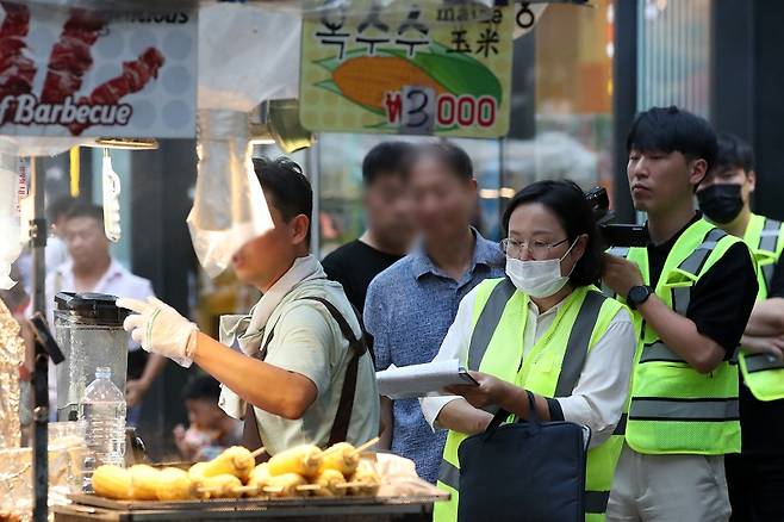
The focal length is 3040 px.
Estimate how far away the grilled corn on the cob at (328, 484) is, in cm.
784.0
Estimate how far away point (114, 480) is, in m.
7.895
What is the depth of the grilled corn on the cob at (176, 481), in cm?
774.2
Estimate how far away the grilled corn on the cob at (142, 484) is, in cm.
782.4
